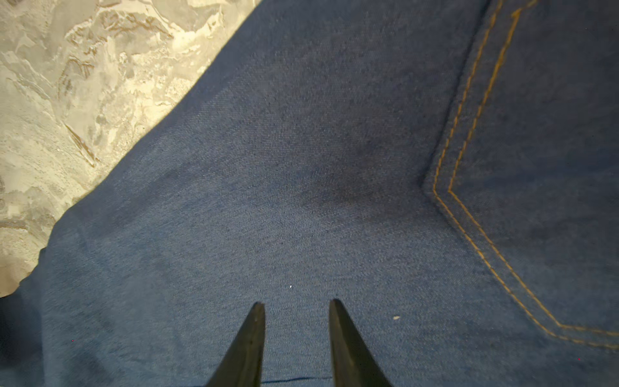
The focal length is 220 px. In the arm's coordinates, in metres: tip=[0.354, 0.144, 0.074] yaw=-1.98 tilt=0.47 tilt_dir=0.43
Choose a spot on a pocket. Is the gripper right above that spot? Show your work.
Pocket: at (542, 160)
Where the gripper would land: (319, 259)
Error right in the picture ≈ 0.093 m
Error up in the picture ≈ 0.062 m
Picture right, in the arm's axes = (cos(yaw), sin(yaw)) = (cos(-1.98), sin(-1.98)) = (-0.398, -0.917)
Picture up, in the arm's axes = (-sin(yaw), cos(yaw)) = (0.917, -0.398)
Move = error right × picture right + error up × picture up = 0.093 × (-0.398, -0.917) + 0.062 × (0.917, -0.398) = (0.020, -0.110) m
New position = tip + move = (0.354, 0.144) + (0.020, -0.110) = (0.374, 0.034) m
Length of the move = √(0.020² + (-0.110)²) = 0.112 m
Lined up (within 0.02 m)? 0.112 ≥ 0.02, so no
